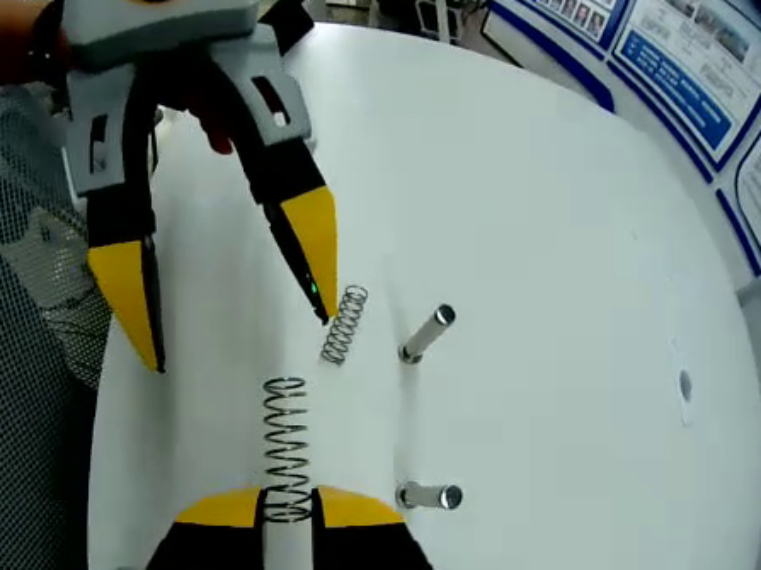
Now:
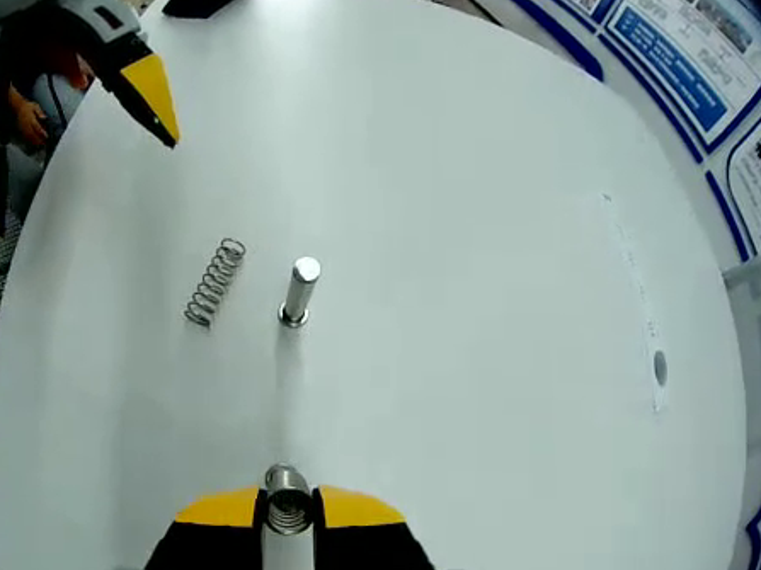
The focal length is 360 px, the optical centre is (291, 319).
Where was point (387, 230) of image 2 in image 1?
[470, 276]
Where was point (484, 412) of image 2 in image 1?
[556, 424]
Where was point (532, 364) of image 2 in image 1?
[586, 382]
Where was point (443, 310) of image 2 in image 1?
[519, 342]
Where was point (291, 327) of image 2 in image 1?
[409, 363]
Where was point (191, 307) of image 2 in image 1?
[326, 348]
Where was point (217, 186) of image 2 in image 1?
hidden
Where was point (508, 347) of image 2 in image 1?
[568, 370]
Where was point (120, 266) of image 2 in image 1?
[243, 310]
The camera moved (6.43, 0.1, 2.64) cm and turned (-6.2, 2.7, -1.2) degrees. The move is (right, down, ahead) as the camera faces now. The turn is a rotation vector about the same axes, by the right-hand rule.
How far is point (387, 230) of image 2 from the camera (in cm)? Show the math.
Match in image 1: (470, 276)
Lens distortion: too large to triangulate
Depth ≈ 22.9 cm
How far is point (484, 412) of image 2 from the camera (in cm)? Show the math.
Match in image 1: (556, 424)
Lens distortion: too large to triangulate
Depth ≈ 19.3 cm
